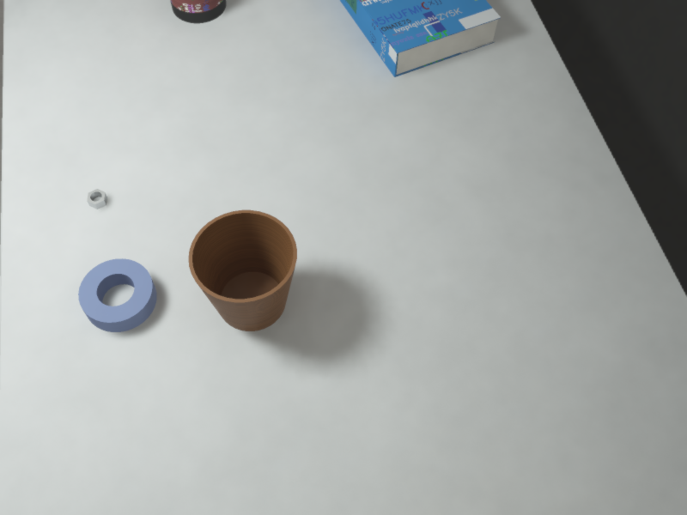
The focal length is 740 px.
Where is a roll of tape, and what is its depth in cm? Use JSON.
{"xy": [110, 279], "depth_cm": 64.9}
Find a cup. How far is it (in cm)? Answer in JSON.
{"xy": [245, 267], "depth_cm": 66.0}
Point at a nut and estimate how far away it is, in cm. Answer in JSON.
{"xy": [95, 195], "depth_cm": 70.7}
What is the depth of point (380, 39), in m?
0.79
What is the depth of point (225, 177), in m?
0.72
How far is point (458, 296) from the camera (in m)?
0.66
